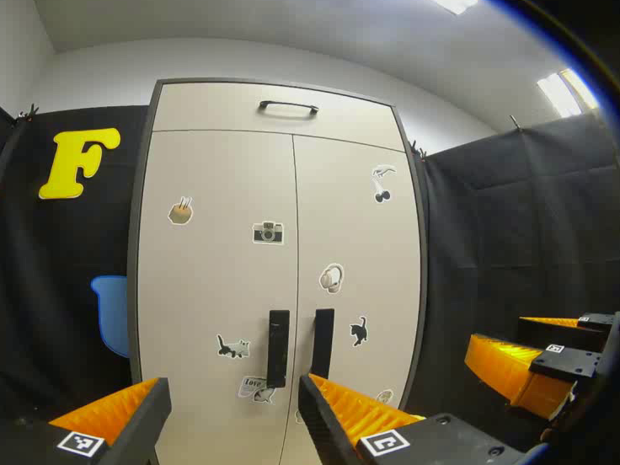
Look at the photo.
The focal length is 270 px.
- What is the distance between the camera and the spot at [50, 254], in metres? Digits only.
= 0.548
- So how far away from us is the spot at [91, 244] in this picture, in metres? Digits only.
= 0.625
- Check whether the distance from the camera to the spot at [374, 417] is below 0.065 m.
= No
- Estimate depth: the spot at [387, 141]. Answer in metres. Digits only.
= 0.548
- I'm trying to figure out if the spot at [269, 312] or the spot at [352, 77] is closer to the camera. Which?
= spot at [269, 312]
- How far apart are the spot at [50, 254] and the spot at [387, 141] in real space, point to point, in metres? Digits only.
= 1.013
